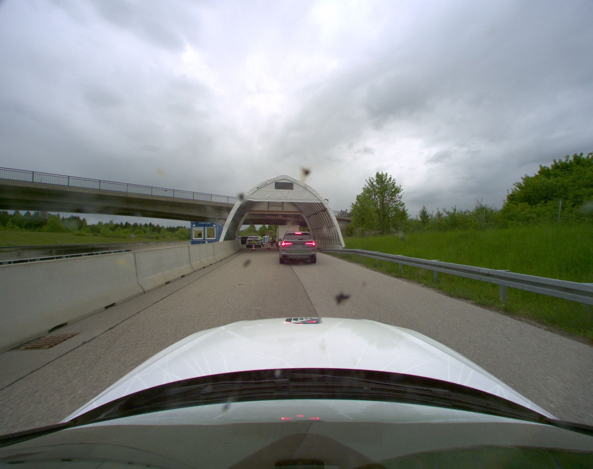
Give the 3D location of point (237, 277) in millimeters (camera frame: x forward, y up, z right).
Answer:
(8188, -1607, -2341)

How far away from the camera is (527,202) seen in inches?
628

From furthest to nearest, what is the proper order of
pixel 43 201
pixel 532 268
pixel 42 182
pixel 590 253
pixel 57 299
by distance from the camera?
pixel 43 201
pixel 42 182
pixel 532 268
pixel 590 253
pixel 57 299

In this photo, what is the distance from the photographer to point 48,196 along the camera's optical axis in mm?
24568

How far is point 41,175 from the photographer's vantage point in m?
23.1

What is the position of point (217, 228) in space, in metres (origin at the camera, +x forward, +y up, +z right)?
(21.92, 0.43, -8.19)

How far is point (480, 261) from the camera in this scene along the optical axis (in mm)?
7709

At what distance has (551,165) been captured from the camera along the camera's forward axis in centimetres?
1661

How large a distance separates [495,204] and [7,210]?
5621cm

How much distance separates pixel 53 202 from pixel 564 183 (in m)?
50.4

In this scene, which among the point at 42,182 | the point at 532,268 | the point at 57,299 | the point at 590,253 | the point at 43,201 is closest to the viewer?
the point at 57,299

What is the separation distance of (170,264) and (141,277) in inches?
66.4

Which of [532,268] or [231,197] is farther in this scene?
[231,197]

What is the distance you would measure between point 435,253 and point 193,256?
10809 millimetres

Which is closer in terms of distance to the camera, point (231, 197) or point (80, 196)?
point (80, 196)

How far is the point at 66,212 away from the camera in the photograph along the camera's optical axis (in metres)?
33.0

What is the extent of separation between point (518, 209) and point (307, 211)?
18.9 meters

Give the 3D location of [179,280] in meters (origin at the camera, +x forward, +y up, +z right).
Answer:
(7.82, -1.63, -4.26)

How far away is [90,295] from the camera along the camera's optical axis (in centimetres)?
458

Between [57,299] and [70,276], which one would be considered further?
[70,276]

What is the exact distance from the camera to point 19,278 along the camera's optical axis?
3407mm

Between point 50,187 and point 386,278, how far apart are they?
111ft

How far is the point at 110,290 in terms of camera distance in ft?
16.6
